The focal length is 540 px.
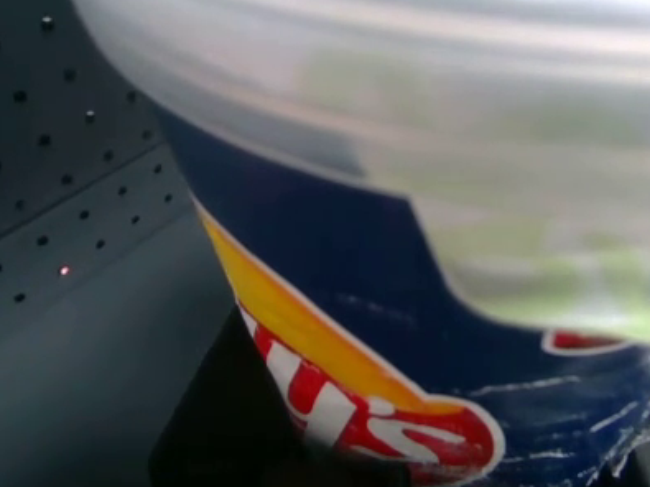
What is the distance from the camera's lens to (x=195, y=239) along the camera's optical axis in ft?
1.217

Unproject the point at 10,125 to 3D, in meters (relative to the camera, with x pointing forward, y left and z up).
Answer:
(0.262, 0.144, 0.054)

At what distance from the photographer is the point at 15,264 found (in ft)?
0.972

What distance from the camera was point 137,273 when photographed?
0.351 metres

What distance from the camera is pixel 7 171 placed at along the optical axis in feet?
0.892

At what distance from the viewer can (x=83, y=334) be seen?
33.0 cm

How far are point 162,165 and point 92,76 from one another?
71mm

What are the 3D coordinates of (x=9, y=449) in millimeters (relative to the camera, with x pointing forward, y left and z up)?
(302, 165, -109)

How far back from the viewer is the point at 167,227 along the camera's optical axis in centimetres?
36.4

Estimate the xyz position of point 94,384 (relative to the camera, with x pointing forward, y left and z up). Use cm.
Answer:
(31.2, 12.6, -7.8)

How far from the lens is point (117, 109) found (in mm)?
299

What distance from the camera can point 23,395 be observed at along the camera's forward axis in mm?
313

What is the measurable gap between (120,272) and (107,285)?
1.1 cm

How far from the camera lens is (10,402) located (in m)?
0.310
